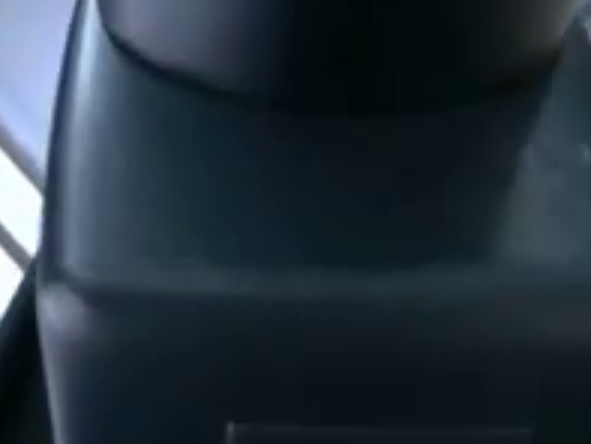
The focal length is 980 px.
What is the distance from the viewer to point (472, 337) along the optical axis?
0.05 metres

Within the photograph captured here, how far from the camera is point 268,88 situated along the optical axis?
0.208ft

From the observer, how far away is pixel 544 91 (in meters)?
0.07

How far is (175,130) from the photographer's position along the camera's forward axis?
0.203ft

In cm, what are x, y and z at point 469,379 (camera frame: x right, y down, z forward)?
(0.9, 0.9, 5.6)

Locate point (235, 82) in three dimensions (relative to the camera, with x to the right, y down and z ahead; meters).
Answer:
(-0.004, -0.009, 0.064)

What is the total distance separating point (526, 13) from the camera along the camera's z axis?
0.07 metres

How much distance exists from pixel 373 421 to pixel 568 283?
0.01 m

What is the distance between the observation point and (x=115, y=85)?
0.214ft

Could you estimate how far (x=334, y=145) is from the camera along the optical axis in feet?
0.20

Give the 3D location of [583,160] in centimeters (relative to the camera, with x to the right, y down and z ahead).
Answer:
(1.8, -0.4, 6.3)

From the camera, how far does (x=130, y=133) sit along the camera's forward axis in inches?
2.41

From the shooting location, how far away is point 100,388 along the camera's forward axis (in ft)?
0.18
